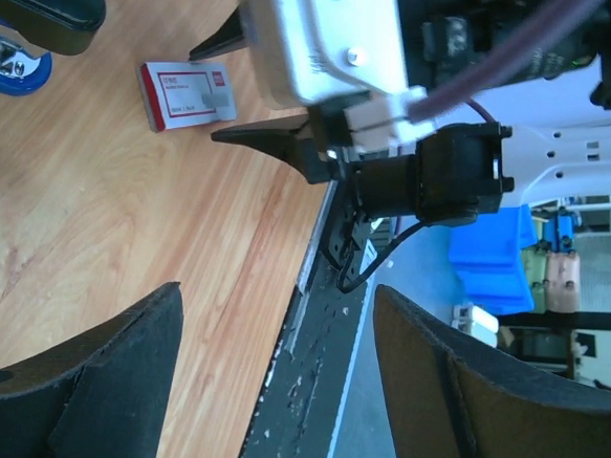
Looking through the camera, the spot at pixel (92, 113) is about 0.24 metres away.
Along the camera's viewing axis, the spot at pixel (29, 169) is 0.20 metres out.
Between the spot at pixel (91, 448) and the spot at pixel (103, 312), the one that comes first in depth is the spot at pixel (91, 448).
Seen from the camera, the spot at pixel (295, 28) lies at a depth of 0.13 metres.
